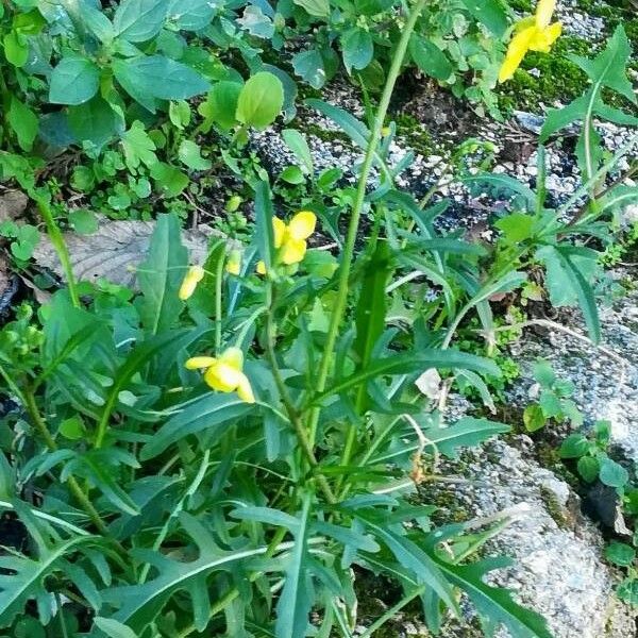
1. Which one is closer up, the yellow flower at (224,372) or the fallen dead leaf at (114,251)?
the yellow flower
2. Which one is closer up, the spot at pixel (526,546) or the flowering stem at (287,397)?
the flowering stem at (287,397)
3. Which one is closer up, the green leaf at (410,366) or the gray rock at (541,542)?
the green leaf
